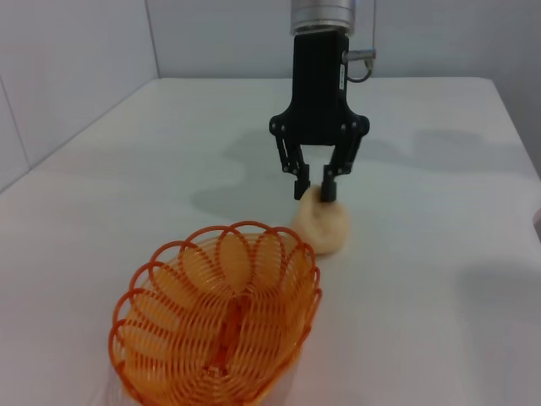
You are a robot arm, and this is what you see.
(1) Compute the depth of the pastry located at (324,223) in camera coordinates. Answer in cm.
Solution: roughly 43.4 cm
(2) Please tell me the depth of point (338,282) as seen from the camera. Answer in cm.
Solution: roughly 42.3 cm
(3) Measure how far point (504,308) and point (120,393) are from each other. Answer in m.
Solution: roughly 0.282 m
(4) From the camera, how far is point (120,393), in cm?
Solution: roughly 34.2 cm
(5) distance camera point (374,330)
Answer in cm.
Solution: roughly 37.5 cm
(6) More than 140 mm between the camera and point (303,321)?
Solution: yes
